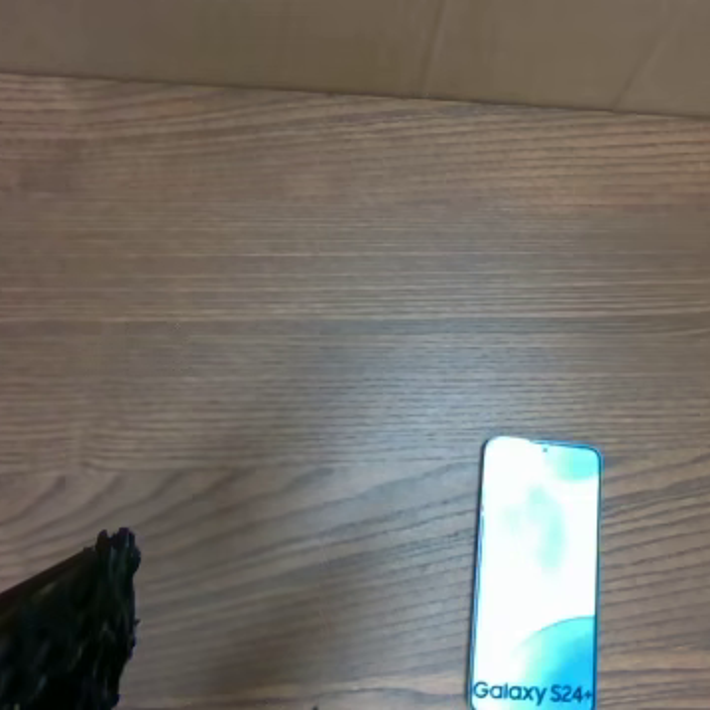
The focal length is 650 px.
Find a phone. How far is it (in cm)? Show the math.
Position in the image: (532, 659)
Edge pixels: (476, 572), (596, 575)
Span in pixels = sqrt((596 - 476)**2 + (575 - 572)**2) = 120 px
Physical span ~ 7.5 cm
Depth = focal length * physical span / span in pixels = 650 * 7.5 / 120 = 40.6 cm
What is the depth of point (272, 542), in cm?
37.2
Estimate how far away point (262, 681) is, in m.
0.354
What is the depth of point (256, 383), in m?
0.392
